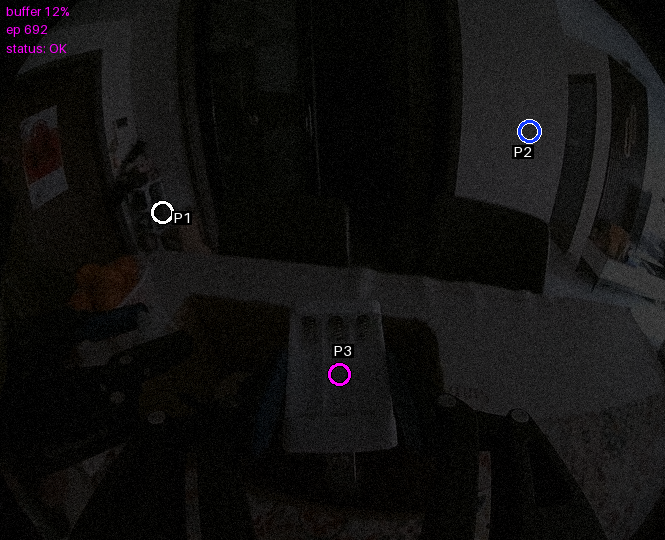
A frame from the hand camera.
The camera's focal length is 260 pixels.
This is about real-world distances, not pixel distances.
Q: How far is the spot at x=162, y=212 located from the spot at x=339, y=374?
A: approximately 186.7 centimetres
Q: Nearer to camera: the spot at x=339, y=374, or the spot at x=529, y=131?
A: the spot at x=339, y=374
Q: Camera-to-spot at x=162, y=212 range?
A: approximately 147.9 centimetres
